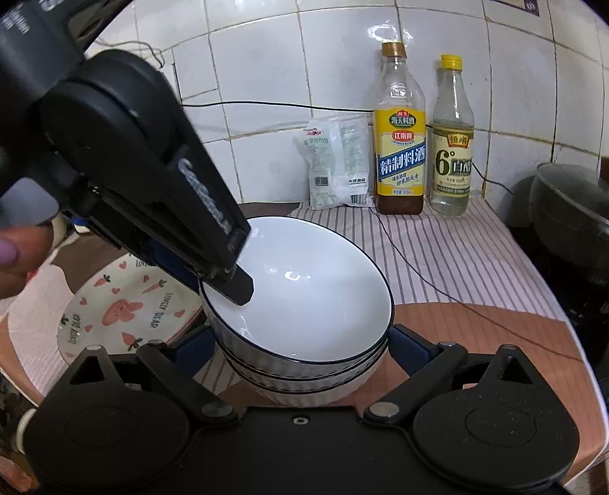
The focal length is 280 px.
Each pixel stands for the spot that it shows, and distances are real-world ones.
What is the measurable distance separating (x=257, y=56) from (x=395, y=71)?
21.4 cm

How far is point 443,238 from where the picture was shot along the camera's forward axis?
13.67 inches

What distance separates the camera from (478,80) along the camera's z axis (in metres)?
0.308

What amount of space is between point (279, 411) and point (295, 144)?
450 mm

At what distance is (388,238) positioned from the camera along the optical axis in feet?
1.187

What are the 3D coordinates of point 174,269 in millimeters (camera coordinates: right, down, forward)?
(-72, 3, 153)

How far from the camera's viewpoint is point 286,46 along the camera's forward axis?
0.340m

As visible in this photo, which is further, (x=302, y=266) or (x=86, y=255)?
(x=86, y=255)

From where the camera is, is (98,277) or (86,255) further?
(86,255)

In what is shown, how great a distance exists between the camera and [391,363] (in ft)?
0.702

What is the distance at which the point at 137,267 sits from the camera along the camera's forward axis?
32.1 cm

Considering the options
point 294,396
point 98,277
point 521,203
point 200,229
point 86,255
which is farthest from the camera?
point 86,255

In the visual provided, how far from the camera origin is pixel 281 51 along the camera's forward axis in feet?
1.136

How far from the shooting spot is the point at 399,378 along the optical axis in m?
0.202

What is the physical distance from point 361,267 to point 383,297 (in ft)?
0.086

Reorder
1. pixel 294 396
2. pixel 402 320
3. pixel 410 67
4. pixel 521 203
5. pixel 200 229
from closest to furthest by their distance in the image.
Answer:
pixel 200 229 < pixel 294 396 < pixel 402 320 < pixel 410 67 < pixel 521 203

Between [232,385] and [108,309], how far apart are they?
0.608 ft

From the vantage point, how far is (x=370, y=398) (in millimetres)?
187

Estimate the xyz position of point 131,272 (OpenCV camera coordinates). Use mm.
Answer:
(-214, 10, 318)

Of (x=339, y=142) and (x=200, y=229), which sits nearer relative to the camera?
(x=200, y=229)

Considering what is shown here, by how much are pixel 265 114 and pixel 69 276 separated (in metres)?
0.469

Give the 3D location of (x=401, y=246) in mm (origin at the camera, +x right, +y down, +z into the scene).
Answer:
(131, -23, 345)

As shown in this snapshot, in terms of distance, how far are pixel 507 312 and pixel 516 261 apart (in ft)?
0.337
